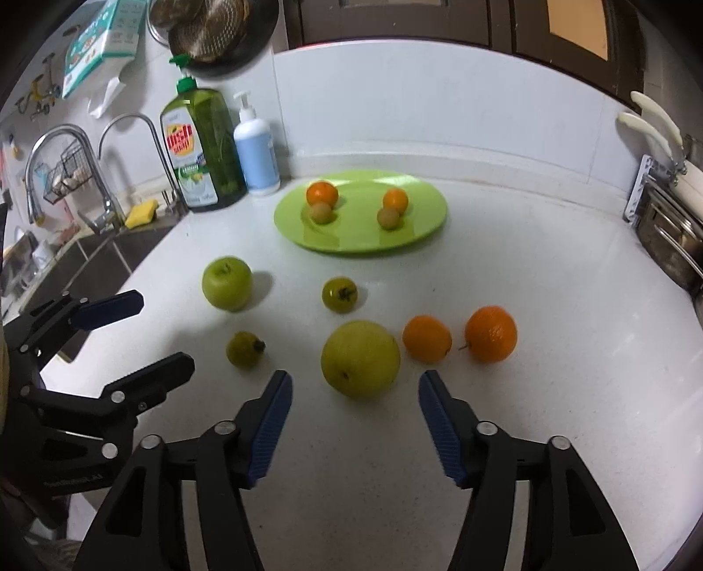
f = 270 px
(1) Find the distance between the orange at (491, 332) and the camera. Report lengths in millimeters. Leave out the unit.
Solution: 165
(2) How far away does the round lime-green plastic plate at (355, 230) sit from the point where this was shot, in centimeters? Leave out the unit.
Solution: 30.9
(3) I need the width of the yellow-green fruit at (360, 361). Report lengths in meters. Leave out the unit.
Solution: 0.046
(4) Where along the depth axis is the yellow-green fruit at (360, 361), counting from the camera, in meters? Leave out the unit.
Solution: 0.150
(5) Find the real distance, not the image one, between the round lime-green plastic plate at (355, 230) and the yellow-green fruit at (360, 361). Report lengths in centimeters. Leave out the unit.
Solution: 19.7
